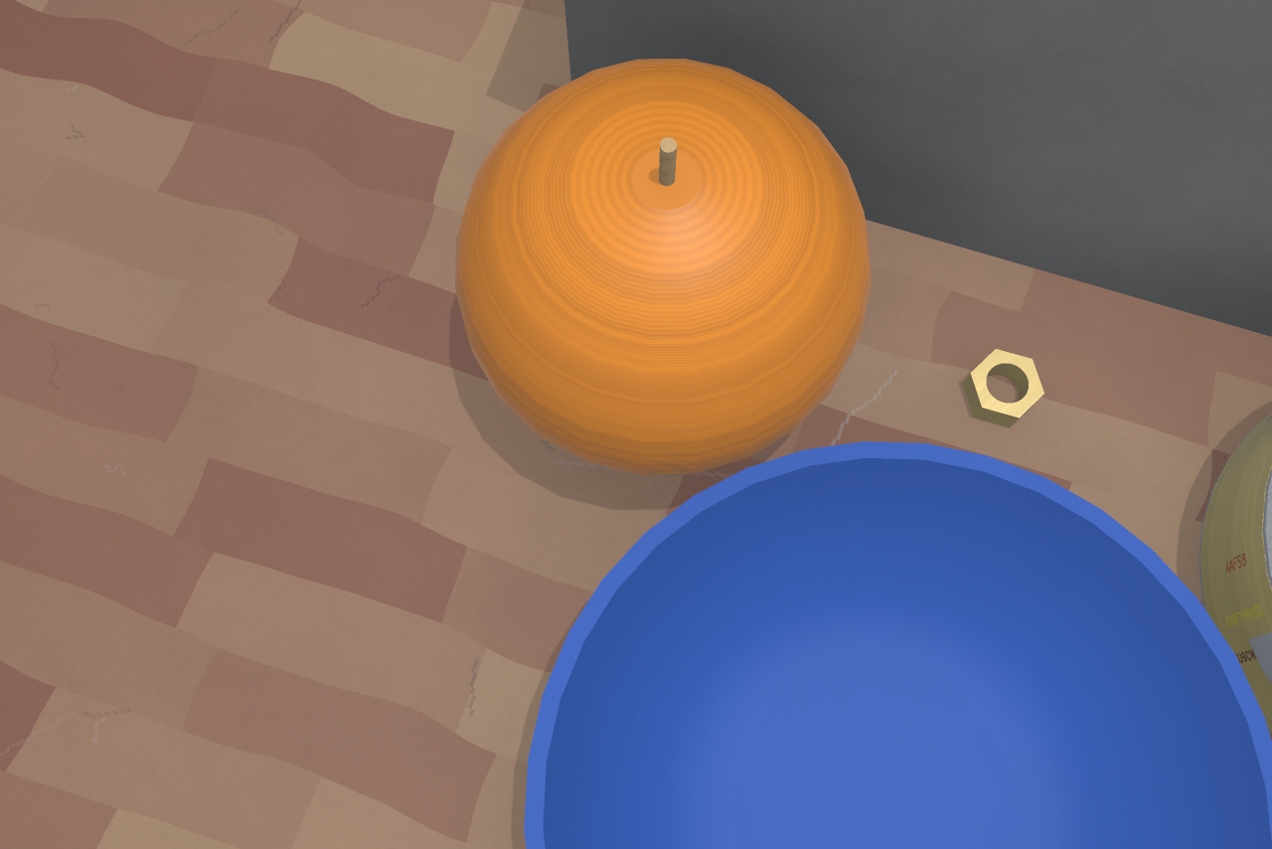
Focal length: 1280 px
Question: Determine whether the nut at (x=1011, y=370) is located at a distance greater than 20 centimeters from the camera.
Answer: yes

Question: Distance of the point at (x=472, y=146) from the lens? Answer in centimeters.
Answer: The image puts the point at (x=472, y=146) at a depth of 27.4 centimeters.

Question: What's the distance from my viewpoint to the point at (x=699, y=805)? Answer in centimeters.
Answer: In this image, the depth of the point at (x=699, y=805) is roughly 22.9 centimeters.

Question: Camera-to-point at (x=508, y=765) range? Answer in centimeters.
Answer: The camera is separated from the point at (x=508, y=765) by 23.5 centimeters.

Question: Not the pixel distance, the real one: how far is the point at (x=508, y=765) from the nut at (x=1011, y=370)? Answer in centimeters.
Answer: Taking depth into account, the point at (x=508, y=765) and the nut at (x=1011, y=370) are 12.4 centimeters apart.

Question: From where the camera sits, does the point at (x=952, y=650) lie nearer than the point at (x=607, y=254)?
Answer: no

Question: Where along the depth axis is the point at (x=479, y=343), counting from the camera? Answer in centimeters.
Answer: Relative to the camera, the point at (x=479, y=343) sits at a depth of 21.6 centimeters.

